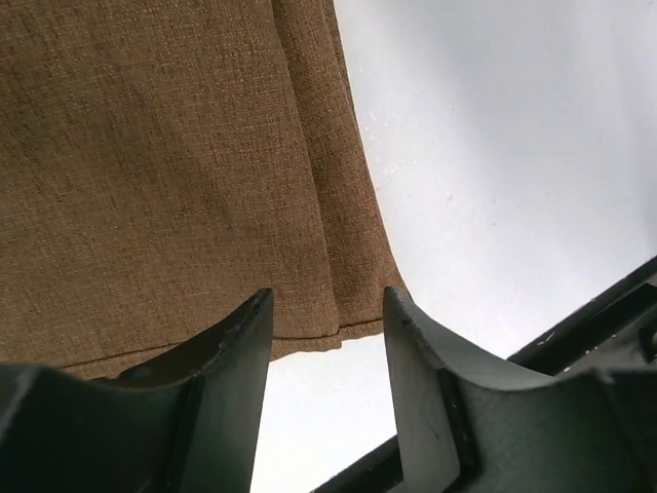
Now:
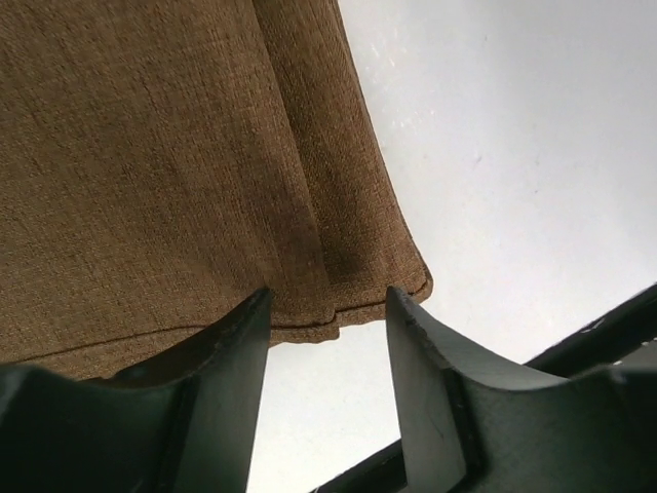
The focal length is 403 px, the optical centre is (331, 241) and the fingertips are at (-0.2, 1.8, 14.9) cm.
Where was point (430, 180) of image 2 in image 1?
[414, 214]
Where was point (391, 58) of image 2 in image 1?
[384, 121]
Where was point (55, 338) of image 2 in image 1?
[99, 346]
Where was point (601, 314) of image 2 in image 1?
[551, 326]
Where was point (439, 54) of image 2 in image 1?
[420, 119]
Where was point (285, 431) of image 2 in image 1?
[289, 432]
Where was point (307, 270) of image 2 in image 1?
[320, 292]
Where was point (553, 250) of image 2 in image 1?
[510, 271]
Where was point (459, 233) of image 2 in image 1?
[436, 256]
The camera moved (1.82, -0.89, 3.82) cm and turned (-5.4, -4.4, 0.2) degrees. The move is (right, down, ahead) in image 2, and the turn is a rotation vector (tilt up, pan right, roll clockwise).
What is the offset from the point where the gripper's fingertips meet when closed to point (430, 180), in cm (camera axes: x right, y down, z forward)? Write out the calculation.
In image 1: (414, 214)
Lens distortion: small
With the camera's turn undone = (414, 214) rotated by (5.4, 4.4, -0.2) degrees = (448, 174)
Disparity in x = 448 − 430 = 18 px
Pixels from centre = 448 − 331 = 117 px
Depth = (focal length × move right − pixels from centre × move ahead) / disparity = (403 × 1.82 − 117 × 3.82) / 18 = (733.46 − 446.94) / 18 = 286.52 / 18 = 15.9 cm
Right of the camera = (x − centre x) × depth / focal length = (430 − 331) × 15.9 / 403 = 3.9 cm
Down from the camera = (y − centre y) × depth / focal length = (180 − 241) × 15.9 / 403 = -2.4 cm
Offset = (right, down, depth) − fingertips = (3.9, -2.4, 15.9) − (-0.2, 1.8, 14.9) = (4.1, -4.2, 1.0) cm
Would closing now pinch that exact spot? no
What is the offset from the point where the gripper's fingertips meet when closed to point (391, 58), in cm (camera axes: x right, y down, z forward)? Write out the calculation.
In image 1: (384, 121)
Lens distortion: small
With the camera's turn undone = (384, 121) rotated by (5.4, 4.4, -0.2) degrees = (418, 76)
Disparity in x = 418 − 391 = 27 px
Pixels from centre = 418 − 331 = 87 px
Depth = (focal length × move right − pixels from centre × move ahead) / disparity = (403 × 1.82 − 87 × 3.82) / 27 = (733.46 − 332.34) / 27 = 401.12 / 27 = 14.9 cm
Right of the camera = (x − centre x) × depth / focal length = (391 − 331) × 14.9 / 403 = 2.2 cm
Down from the camera = (y − centre y) × depth / focal length = (58 − 241) × 14.9 / 403 = -6.8 cm
Offset = (right, down, depth) − fingertips = (2.2, -6.8, 14.9) − (-0.2, 1.8, 14.9) = (2.4, -8.6, 0.0) cm
Would closing now pinch that exact spot? no
